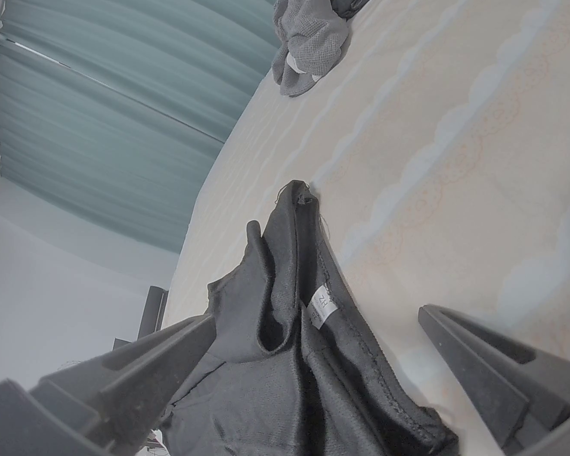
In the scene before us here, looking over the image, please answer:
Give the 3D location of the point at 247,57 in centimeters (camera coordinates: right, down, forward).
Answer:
(-27.0, -109.2, 120.4)

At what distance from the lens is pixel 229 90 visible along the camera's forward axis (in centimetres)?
136.0

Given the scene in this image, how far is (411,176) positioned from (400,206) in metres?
0.02

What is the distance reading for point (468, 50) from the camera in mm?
81

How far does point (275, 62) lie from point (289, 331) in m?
0.47

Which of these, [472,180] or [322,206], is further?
[322,206]

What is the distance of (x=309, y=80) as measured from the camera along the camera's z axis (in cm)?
28.4

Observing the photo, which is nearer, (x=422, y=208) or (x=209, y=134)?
(x=422, y=208)

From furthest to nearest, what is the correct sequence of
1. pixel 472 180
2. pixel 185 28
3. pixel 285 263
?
pixel 185 28
pixel 285 263
pixel 472 180

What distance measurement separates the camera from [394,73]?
5.34 inches

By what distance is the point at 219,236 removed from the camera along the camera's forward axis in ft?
1.44

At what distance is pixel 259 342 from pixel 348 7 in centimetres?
46.9

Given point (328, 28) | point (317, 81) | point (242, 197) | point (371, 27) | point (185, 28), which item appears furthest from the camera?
point (185, 28)

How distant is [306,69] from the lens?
0.27 m

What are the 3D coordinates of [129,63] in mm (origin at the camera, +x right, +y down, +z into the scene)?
(-1106, -1077, 1122)

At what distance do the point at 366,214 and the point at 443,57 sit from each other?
119 millimetres

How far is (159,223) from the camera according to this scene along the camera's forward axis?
2.23 meters

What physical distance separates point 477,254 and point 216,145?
72.22 inches

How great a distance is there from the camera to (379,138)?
0.440ft

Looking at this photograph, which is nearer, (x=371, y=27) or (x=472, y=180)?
(x=472, y=180)

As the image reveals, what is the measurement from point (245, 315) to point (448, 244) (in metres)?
0.15

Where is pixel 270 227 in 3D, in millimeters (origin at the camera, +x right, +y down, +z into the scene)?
(-12, -1, 187)

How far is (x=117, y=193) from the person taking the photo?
190.1cm
